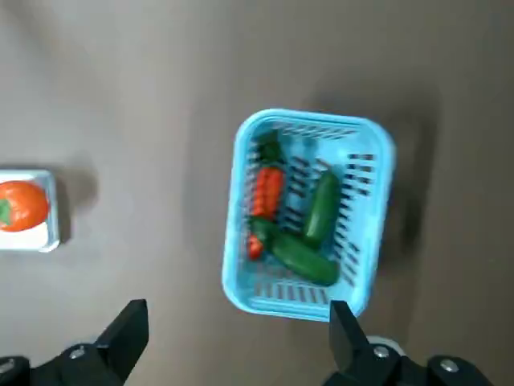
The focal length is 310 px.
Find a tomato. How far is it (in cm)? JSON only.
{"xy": [24, 203], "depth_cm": 48.0}
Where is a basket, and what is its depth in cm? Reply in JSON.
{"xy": [316, 141], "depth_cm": 54.4}
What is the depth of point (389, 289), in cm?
57.8
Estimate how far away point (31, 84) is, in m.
0.55
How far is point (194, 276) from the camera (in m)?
0.59
